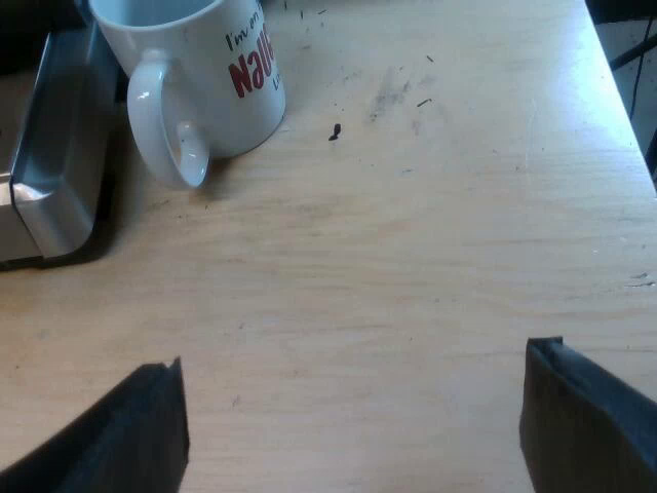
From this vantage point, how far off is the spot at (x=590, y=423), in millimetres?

86 mm from the camera.

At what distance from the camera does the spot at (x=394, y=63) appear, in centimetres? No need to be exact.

That's 39 cm.

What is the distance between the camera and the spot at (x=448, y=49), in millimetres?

Roughly 388 mm from the viewpoint.

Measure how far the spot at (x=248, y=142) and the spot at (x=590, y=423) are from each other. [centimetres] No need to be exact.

It's about 30 cm.

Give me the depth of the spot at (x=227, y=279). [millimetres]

325 mm or so.

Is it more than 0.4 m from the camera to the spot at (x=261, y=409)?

no

